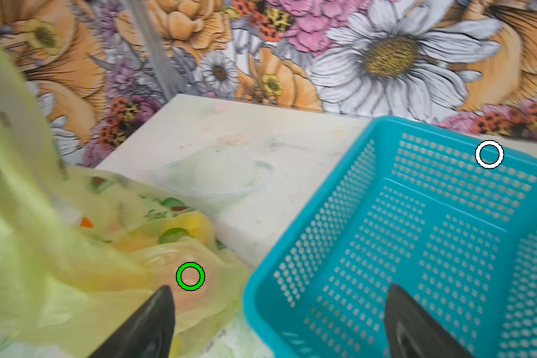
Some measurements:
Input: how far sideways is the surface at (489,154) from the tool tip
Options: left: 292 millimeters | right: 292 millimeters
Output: right: 292 millimeters
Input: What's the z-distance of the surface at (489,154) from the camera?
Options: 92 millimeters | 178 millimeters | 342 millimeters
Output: 342 millimeters
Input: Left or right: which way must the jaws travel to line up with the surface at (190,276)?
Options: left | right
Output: left
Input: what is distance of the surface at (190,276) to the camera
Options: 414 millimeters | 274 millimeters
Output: 274 millimeters
